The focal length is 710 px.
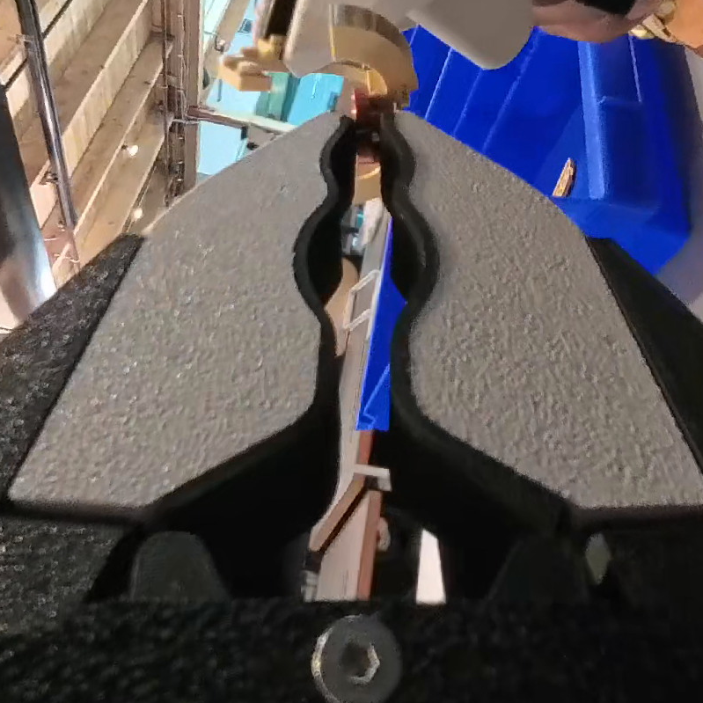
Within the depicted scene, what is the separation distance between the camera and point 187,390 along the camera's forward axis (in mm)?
77

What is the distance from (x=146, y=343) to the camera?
0.265 ft

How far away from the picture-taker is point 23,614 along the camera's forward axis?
0.205 ft

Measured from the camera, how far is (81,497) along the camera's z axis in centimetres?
6.9

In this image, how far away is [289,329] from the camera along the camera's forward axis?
0.08 meters
